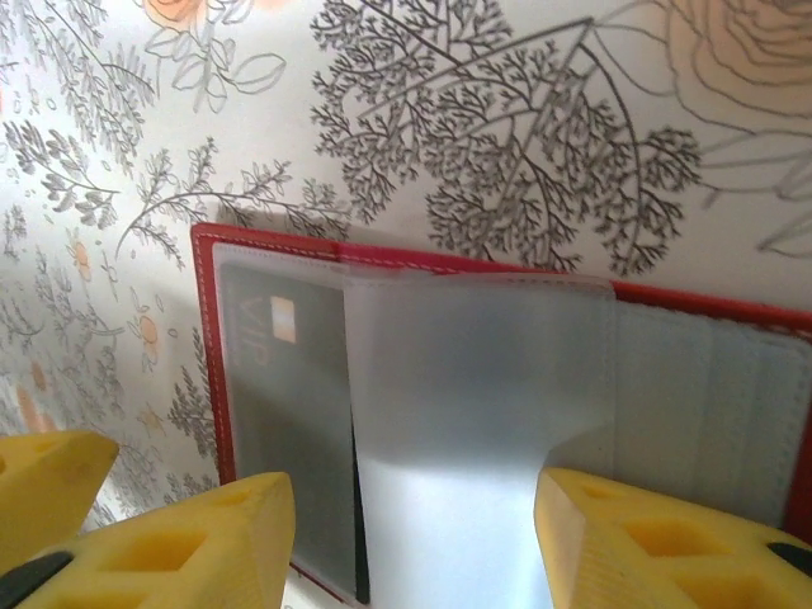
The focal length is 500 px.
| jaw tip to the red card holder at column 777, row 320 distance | 0.065m |
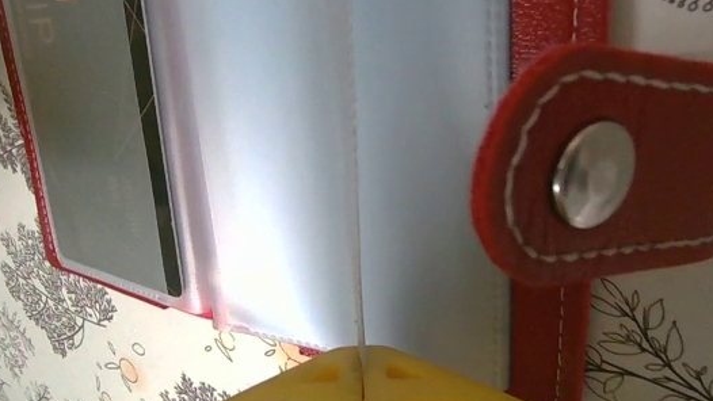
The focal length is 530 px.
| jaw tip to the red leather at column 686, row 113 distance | 0.067m |
